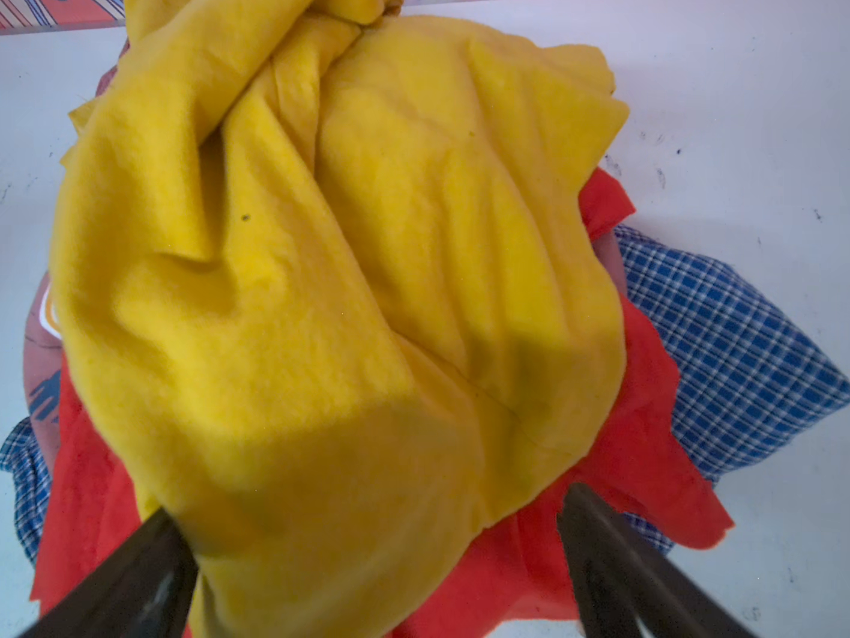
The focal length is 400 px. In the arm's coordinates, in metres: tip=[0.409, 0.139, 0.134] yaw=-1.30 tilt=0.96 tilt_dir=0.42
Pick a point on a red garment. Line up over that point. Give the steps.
Red garment: at (508, 581)
Where the gripper would land: (424, 500)
Offset right in the picture ~ 0.033 m
Offset up in the picture ~ -0.024 m
Picture right, in the arm's axes = (cos(yaw), sin(yaw)) = (cos(-1.30), sin(-1.30)) = (0.267, -0.964)
Picture up, in the arm's axes = (-sin(yaw), cos(yaw)) = (0.964, 0.267)
Move = offset right * picture right + offset up * picture up = 0.033 * (0.267, -0.964) + (-0.024) * (0.964, 0.267) = (-0.014, -0.038) m
Goal = tip + move = (0.409, 0.139) + (-0.014, -0.038) = (0.395, 0.101) m
Distance to move = sqrt((-0.014)**2 + (-0.038)**2) = 0.040 m
Already lined up (within 0.02 m)? 0.040 >= 0.02, so no
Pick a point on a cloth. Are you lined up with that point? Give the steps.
Cloth: at (408, 251)
Where the gripper would land: (424, 500)
Offset right in the picture ~ 0.012 m (measured parallel to the ground, though from here the point appears left of the landing spot)
Offset up in the picture ~ 0.057 m
Picture right, in the arm's axes = (cos(yaw), sin(yaw)) = (cos(-1.30), sin(-1.30)) = (0.267, -0.964)
Picture up, in the arm's axes = (-sin(yaw), cos(yaw)) = (0.964, 0.267)
Move = offset right * picture right + offset up * picture up = 0.012 * (0.267, -0.964) + 0.057 * (0.964, 0.267) = (0.058, 0.004) m
Goal = tip + move = (0.409, 0.139) + (0.058, 0.004) = (0.467, 0.143) m
Distance to move = sqrt(0.058**2 + 0.004**2) = 0.058 m
Lined up (within 0.02 m)? 0.058 >= 0.02, so no
